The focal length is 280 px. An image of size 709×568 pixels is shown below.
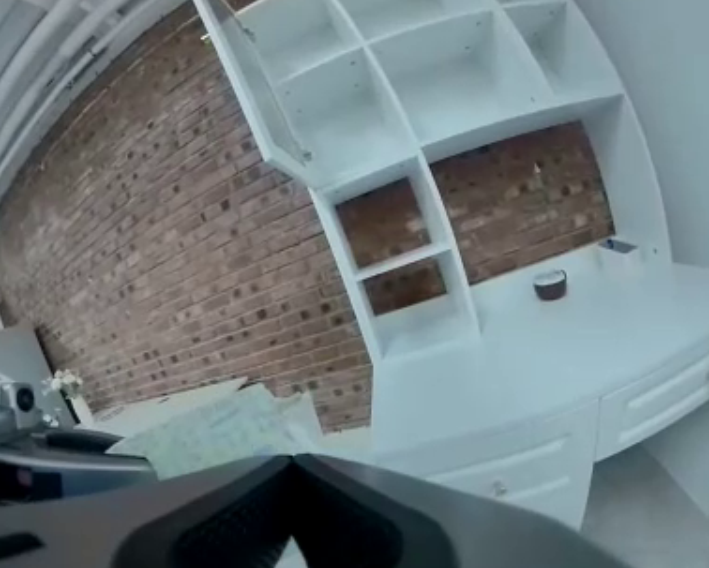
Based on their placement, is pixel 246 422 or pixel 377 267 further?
pixel 377 267

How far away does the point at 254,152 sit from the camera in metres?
1.04

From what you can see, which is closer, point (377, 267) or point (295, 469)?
point (295, 469)

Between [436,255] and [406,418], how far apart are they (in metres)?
0.68

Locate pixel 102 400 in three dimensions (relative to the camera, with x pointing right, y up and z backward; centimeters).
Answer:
(-158.3, -72.3, -125.2)

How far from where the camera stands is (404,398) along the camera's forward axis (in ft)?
1.92

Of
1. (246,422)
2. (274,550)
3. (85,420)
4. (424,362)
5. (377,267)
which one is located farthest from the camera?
(85,420)

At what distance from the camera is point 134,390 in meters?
1.22

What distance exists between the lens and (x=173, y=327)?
1155mm

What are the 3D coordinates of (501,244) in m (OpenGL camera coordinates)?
(0.547, 0.151, -1.044)

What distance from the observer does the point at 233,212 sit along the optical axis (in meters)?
1.07

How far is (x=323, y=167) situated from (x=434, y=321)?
63.8 centimetres

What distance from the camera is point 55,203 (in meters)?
1.10

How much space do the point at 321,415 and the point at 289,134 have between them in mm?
1082

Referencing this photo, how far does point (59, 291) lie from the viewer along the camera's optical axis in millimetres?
1176

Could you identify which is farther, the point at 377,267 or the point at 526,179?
the point at 526,179

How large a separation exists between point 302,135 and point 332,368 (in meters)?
0.90

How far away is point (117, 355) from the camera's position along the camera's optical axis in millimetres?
1200

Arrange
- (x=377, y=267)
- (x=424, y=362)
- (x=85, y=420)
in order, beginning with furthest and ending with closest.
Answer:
1. (x=85, y=420)
2. (x=377, y=267)
3. (x=424, y=362)

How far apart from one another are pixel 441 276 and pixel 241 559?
1076 millimetres

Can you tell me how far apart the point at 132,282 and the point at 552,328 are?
166.5 cm

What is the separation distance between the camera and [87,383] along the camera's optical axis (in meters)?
1.25

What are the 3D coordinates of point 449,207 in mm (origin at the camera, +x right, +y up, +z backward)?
(345, 278, -1036)
